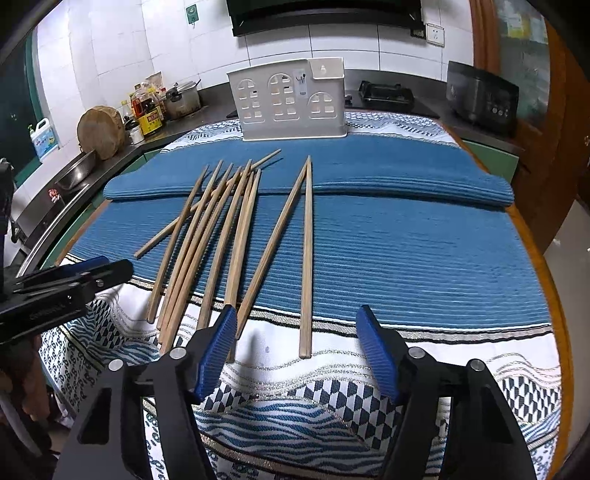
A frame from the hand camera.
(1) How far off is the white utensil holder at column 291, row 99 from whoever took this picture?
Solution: 304 millimeters
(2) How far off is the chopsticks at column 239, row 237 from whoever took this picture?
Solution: 201 millimeters
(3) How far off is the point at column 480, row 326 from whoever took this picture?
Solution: 118 millimeters
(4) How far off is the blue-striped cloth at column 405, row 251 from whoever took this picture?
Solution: 176 millimeters
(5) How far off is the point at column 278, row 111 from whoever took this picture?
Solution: 324 millimeters
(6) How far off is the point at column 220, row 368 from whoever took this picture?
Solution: 85 millimeters
